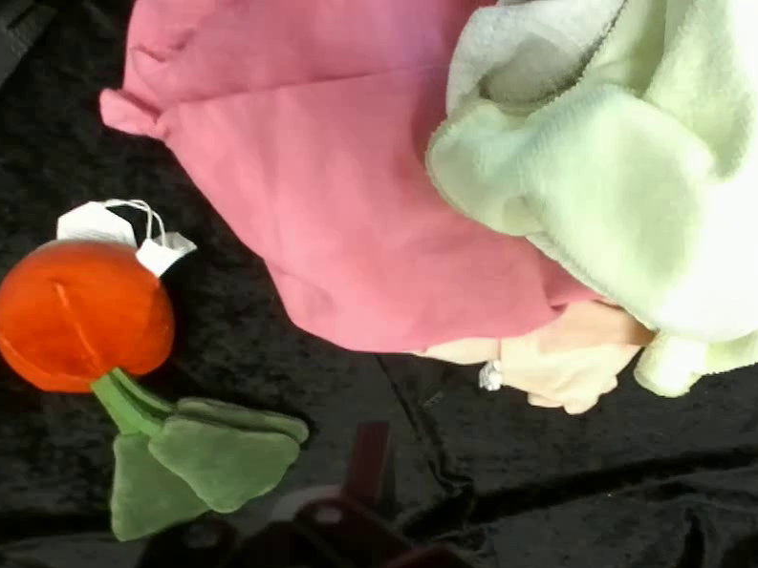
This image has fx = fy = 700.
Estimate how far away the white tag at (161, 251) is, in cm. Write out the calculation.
Real size ≈ 2.4 cm
Edges: (143, 265), (181, 236)
Size in pixels = √((181 − 143)² + (265 − 236)²) = 48 px
Depth = focal length × real size / size in pixels = 700 × 2.4 / 48 = 35.0 cm
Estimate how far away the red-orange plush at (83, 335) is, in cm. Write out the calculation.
Real size ≈ 7.5 cm
Edges: (83, 241), (83, 391)
Size in pixels = 391 − 241 = 150 px
Depth = focal length × real size / size in pixels = 700 × 7.5 / 150 = 35.0 cm
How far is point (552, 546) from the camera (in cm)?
47.4
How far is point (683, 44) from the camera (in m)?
0.254
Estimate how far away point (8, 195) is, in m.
0.367
